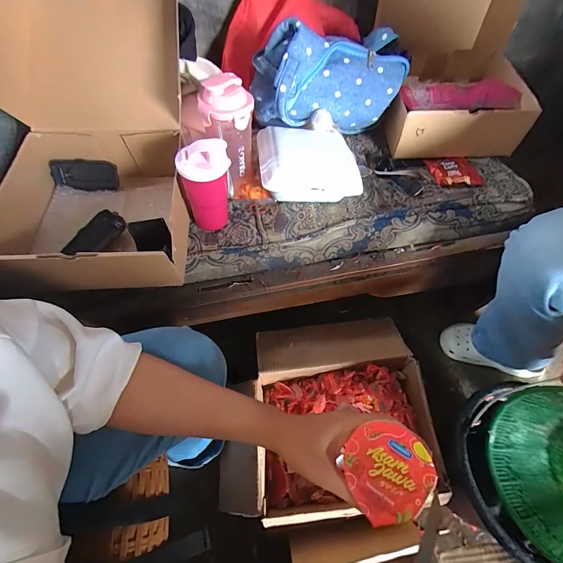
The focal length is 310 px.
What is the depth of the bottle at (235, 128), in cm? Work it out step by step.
Opposite edges: (220, 73), (241, 199)
Physical size ≈ 22.1 cm
Apparent size = √((241 - 220)² + (199 - 73)²) = 128 px
Depth = focal length × physical size / apparent size = 310 × 22.1 / 128 = 53.5 cm
